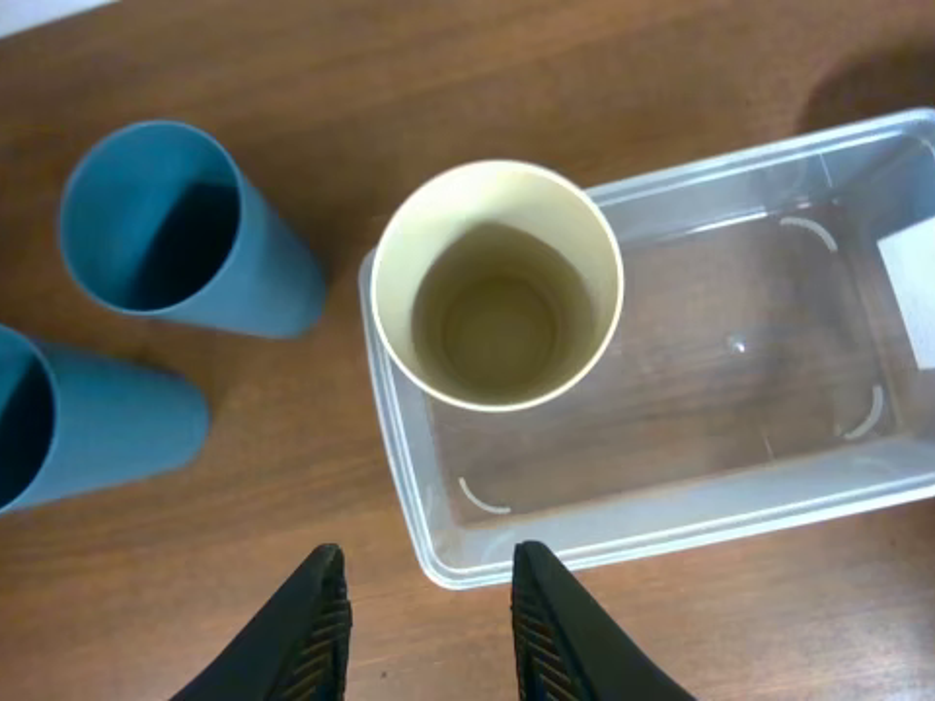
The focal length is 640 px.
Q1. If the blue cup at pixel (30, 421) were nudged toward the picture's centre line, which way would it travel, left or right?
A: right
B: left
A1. A

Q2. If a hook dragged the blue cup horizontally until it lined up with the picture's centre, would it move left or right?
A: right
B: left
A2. A

